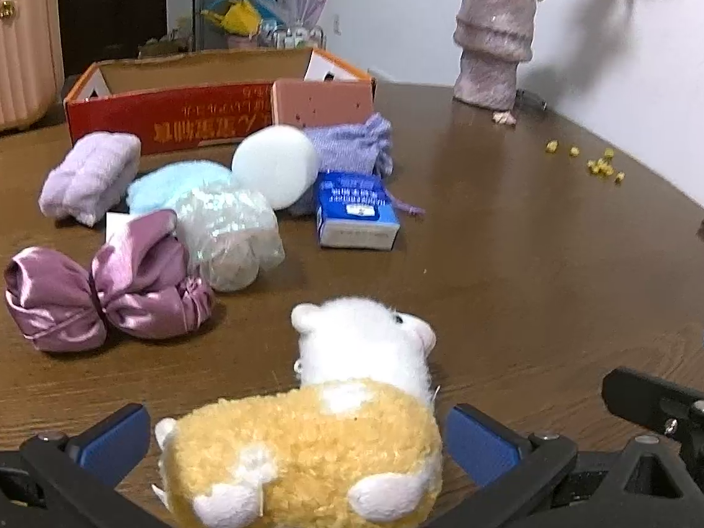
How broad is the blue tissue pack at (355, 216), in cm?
My estimate is 5.5 cm.
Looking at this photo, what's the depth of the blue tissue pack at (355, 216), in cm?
30.9 cm or so.
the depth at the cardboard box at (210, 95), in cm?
It's about 42.2 cm away.
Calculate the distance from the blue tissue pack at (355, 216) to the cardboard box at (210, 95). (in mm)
My estimate is 221 mm.
